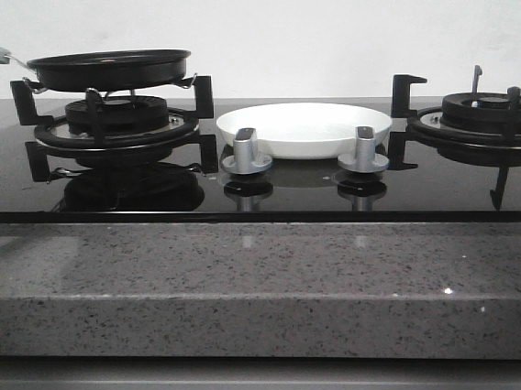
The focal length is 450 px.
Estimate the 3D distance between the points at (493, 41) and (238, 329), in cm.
71.7
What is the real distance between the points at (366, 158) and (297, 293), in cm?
14.9
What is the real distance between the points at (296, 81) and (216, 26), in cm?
16.1
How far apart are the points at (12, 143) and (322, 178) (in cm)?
69.7
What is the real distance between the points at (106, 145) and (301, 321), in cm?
31.3
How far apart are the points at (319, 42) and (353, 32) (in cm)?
5.8
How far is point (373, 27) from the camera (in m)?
0.744
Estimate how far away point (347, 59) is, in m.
0.761
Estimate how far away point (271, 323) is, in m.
0.239
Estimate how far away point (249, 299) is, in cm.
23.4
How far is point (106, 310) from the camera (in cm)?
23.8
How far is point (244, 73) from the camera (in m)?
0.775
